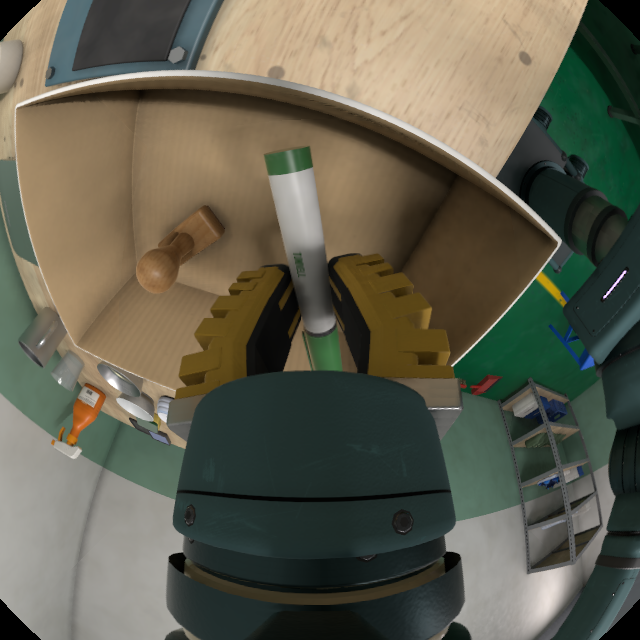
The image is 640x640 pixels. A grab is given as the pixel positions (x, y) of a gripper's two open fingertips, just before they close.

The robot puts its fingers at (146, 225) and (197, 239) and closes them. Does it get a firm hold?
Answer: No

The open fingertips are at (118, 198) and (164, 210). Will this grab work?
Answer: No

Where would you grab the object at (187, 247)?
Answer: [[148, 232], [189, 284]]

